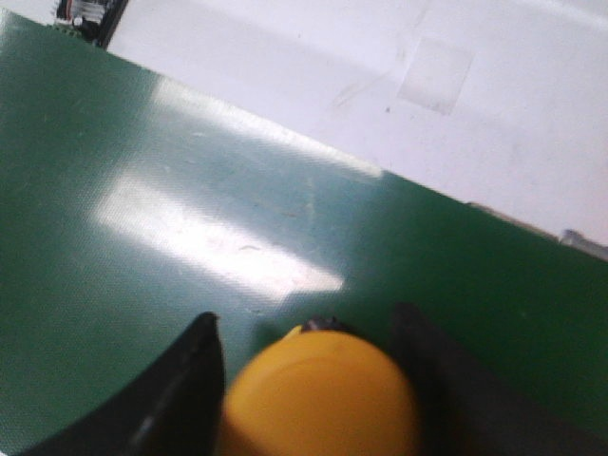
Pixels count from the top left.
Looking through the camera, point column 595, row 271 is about 0.159 m away.
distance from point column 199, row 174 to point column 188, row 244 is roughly 0.027 m
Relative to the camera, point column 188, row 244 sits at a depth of 0.171 m.
